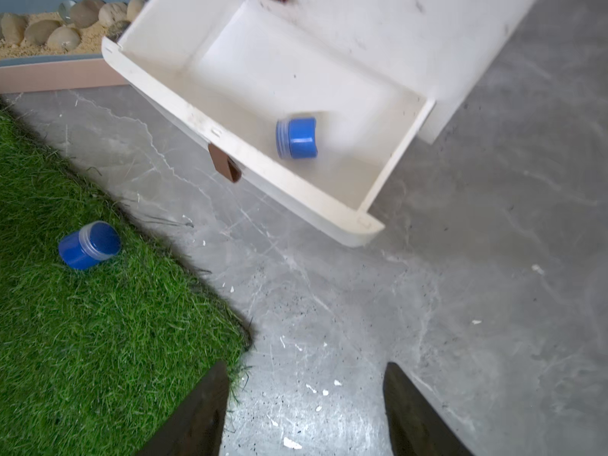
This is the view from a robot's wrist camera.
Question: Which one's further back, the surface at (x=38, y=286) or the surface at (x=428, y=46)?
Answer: surface at (x=38, y=286)

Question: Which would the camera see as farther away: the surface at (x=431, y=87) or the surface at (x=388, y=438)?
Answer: surface at (x=388, y=438)

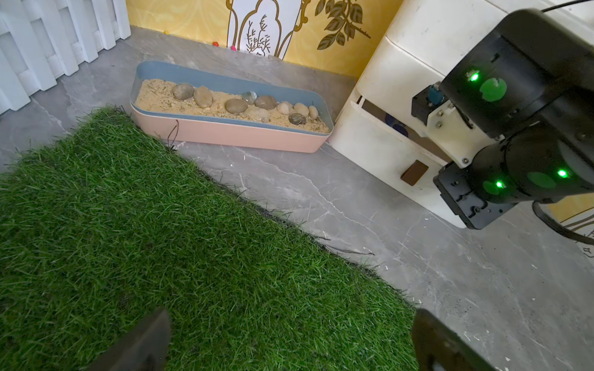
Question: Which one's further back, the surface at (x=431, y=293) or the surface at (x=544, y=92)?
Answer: surface at (x=431, y=293)

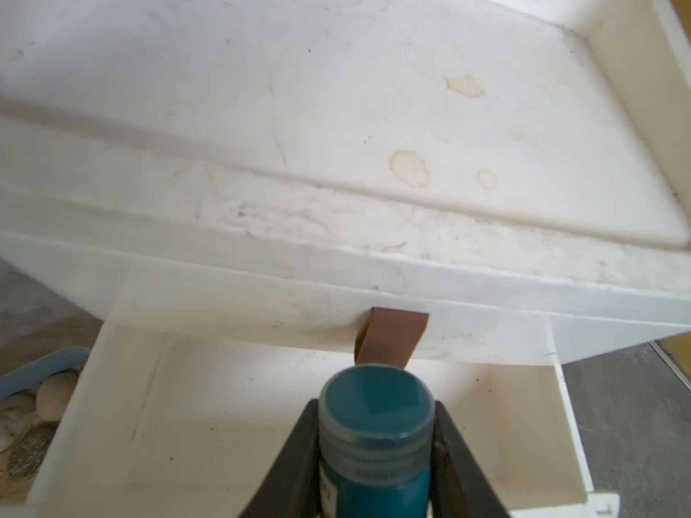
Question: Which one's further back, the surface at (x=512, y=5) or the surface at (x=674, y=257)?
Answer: surface at (x=512, y=5)

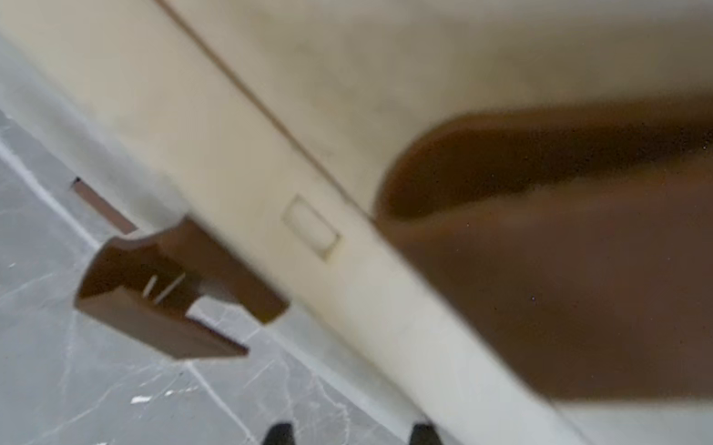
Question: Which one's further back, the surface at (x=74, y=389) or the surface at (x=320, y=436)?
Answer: surface at (x=320, y=436)

